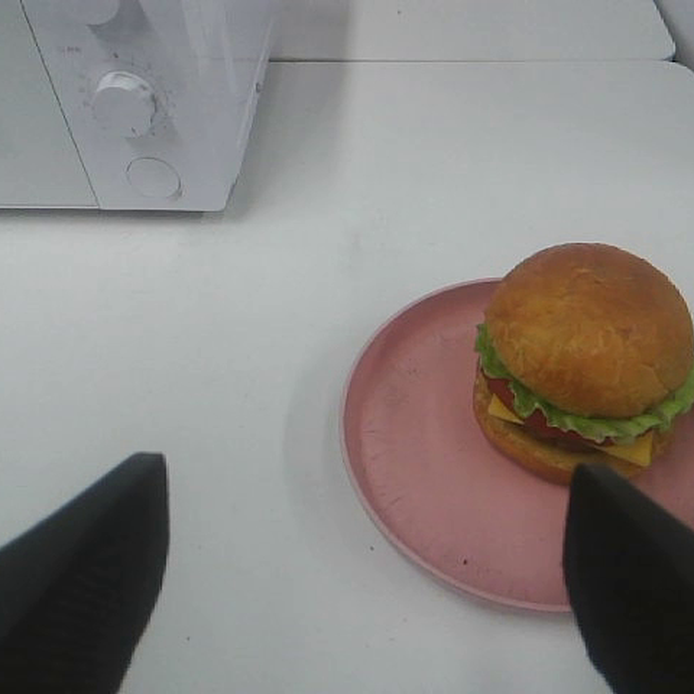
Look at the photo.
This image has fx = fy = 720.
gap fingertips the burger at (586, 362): 227 millimeters
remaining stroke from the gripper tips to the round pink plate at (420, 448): 239 millimeters
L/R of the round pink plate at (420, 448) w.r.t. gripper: right
